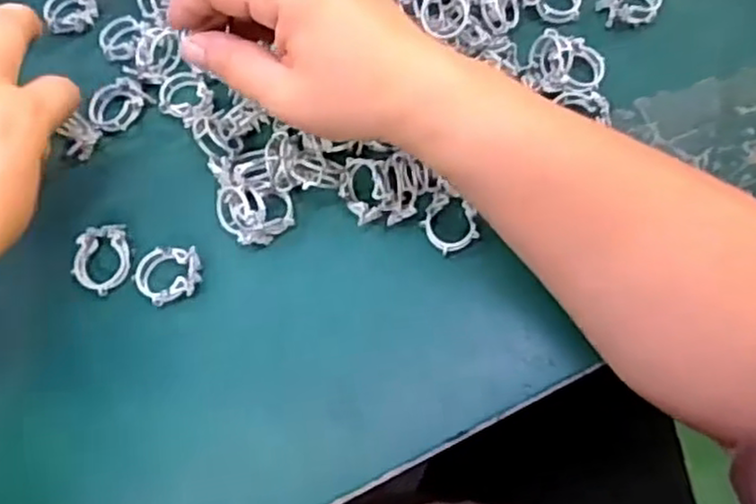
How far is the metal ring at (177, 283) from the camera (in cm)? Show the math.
Edges: (132, 276), (202, 276)
True span ≈ 3.3 cm
Apparent span = 202 − 132 = 70 px
Focal length ≈ 710 px
Depth = focal length × true span / apparent span = 710 × 3.3 / 70 = 33.5 cm
